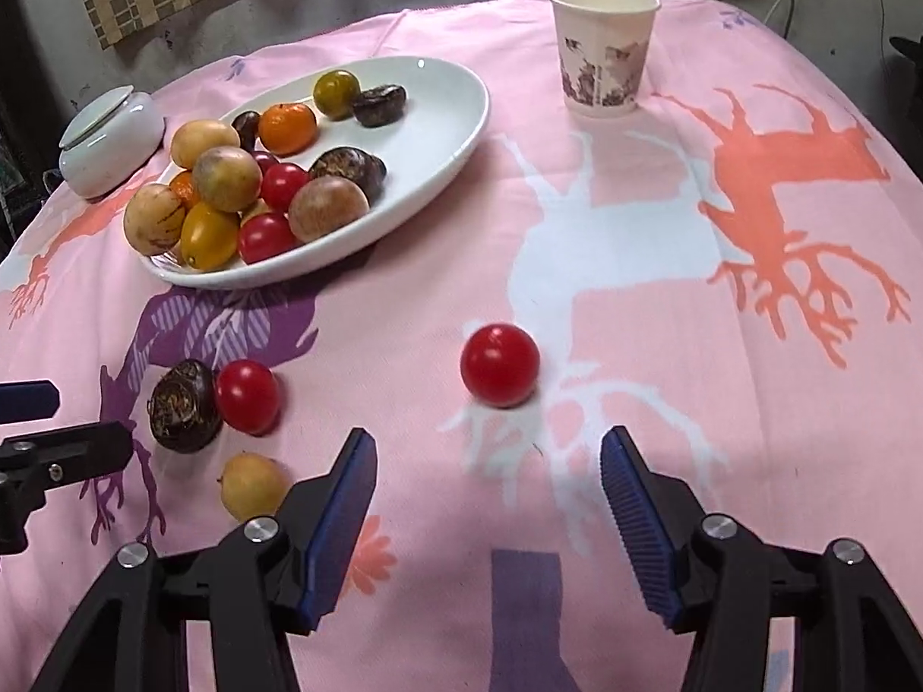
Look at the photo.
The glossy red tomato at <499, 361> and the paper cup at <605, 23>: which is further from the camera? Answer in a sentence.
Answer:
My answer is the paper cup.
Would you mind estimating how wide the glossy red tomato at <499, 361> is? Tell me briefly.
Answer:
Probably around 2.9 cm.
